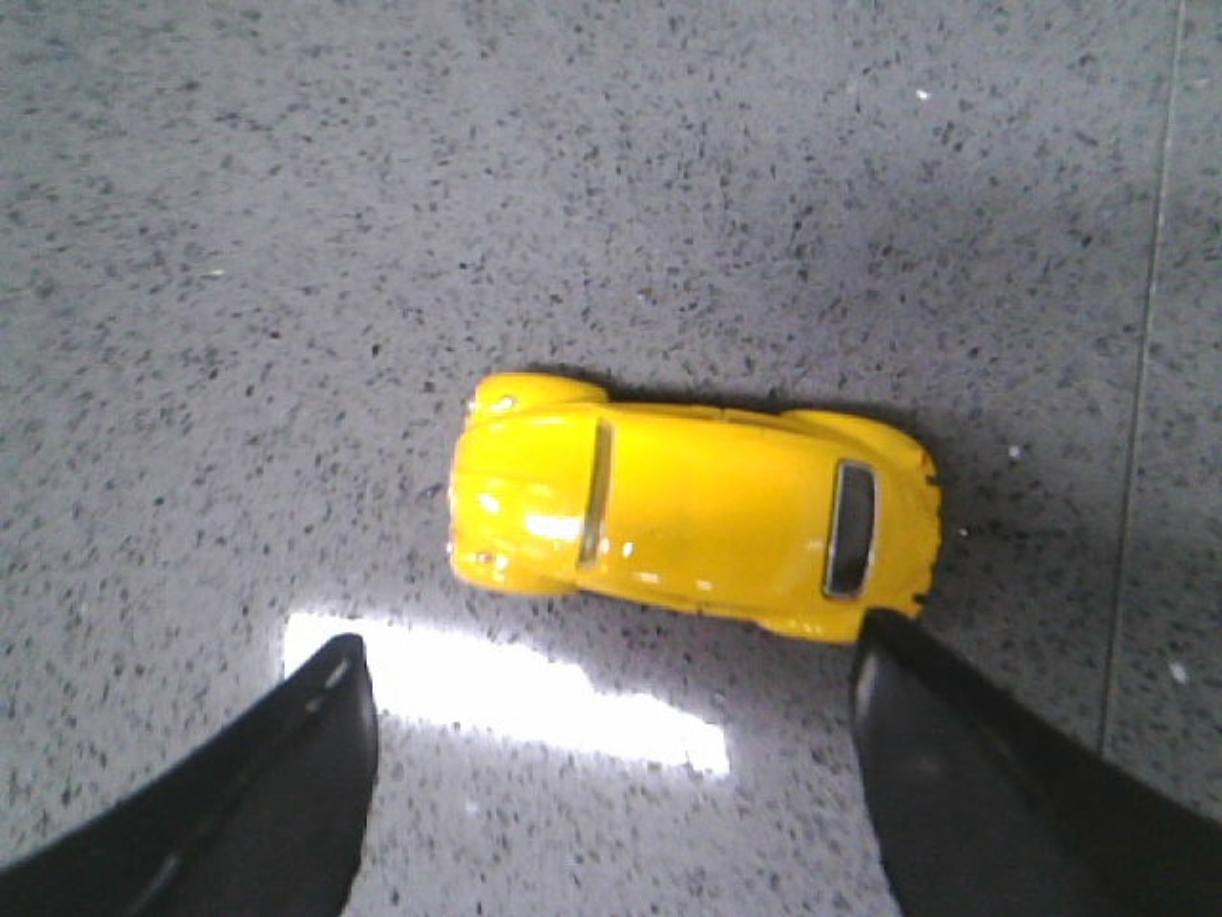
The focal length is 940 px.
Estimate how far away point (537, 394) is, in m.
0.201
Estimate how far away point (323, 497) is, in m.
0.225
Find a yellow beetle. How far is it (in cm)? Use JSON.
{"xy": [791, 520], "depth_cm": 17.9}
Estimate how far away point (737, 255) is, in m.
0.217
